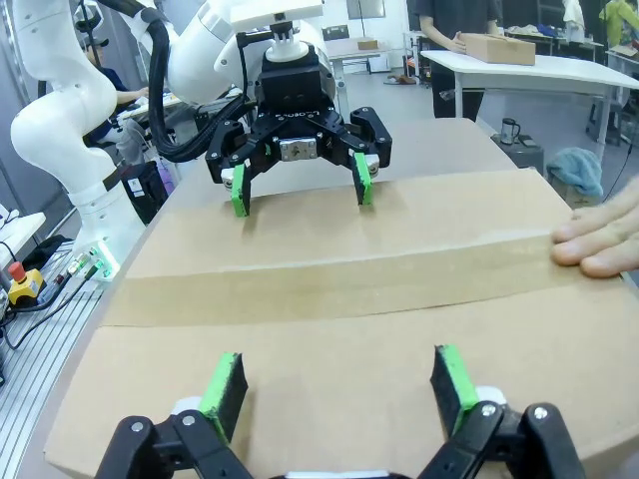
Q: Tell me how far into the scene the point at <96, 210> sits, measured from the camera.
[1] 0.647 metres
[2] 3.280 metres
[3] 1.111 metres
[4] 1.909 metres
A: [1] 0.647 metres
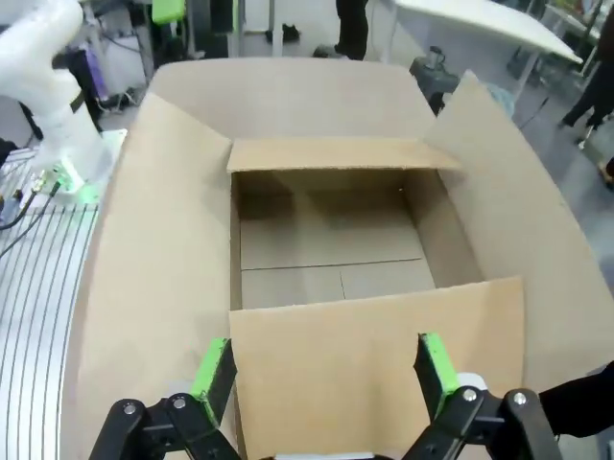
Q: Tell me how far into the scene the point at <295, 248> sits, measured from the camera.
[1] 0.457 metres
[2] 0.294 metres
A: [1] 0.457 metres
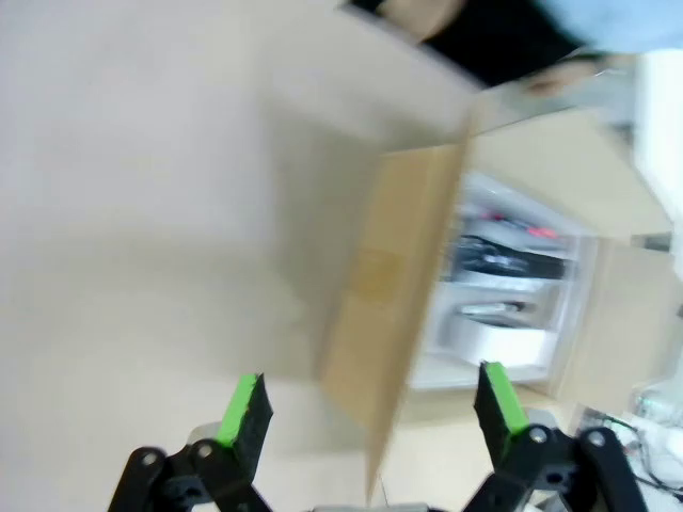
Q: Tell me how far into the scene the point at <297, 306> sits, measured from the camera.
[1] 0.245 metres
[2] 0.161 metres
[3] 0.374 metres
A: [3] 0.374 metres
